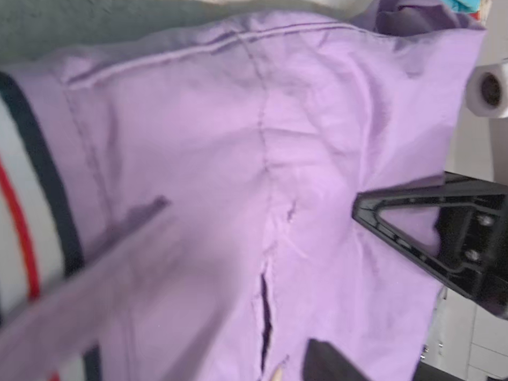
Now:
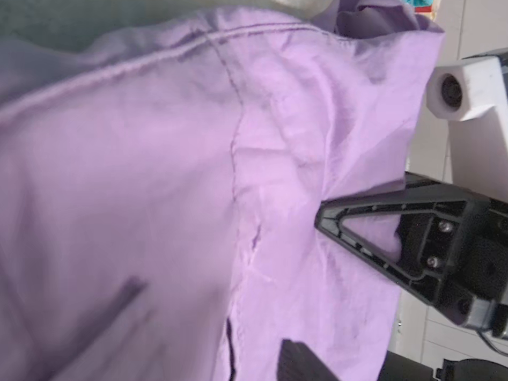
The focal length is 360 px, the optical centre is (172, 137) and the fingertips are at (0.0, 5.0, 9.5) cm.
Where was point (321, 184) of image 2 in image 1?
[357, 173]
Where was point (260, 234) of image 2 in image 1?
[296, 209]
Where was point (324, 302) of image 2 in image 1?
[360, 290]
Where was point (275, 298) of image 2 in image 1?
[311, 275]
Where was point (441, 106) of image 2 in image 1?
[481, 104]
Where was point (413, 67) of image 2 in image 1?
[453, 64]
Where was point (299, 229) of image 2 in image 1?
[335, 214]
